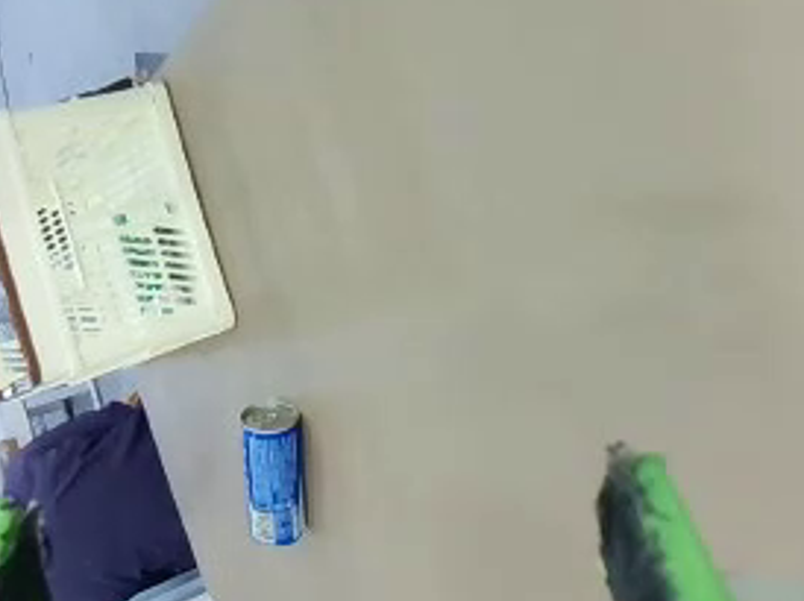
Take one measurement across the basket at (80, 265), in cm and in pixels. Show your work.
Actual size ≈ 25.7 cm
Opposite edges: (34, 110), (113, 371)
Apparent size = √((113 - 34)² + (371 - 110)²) = 273 px
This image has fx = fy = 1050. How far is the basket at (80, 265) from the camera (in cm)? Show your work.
Distance = focal length × actual size / apparent size = 1050 × 25.7 / 273 = 98.8 cm
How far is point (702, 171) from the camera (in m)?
0.484
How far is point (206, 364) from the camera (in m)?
1.102
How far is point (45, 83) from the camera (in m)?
4.930
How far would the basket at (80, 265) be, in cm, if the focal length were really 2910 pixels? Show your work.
Distance = focal length × actual size / apparent size = 2910 × 25.7 / 273 = 273.9 cm
